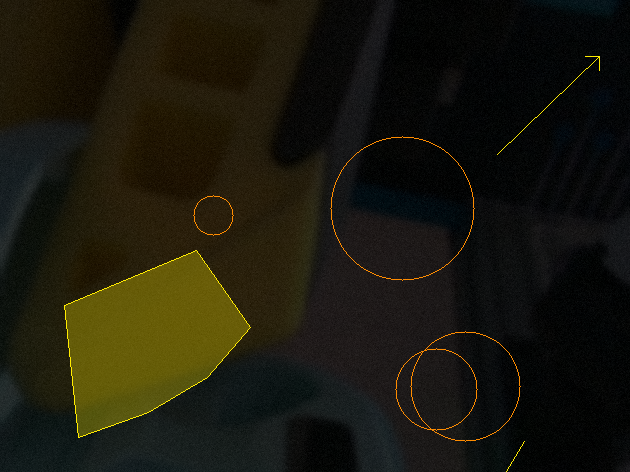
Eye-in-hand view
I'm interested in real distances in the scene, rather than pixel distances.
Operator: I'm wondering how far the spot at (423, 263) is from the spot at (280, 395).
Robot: ~56.4 centimetres
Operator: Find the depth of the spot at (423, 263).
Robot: ~65.0 centimetres
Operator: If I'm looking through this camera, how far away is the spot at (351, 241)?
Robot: ~65.7 centimetres
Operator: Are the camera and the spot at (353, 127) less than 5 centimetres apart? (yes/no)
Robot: No
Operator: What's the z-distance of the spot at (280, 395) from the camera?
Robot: ~9.5 centimetres
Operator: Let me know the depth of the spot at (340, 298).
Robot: ~58.7 centimetres
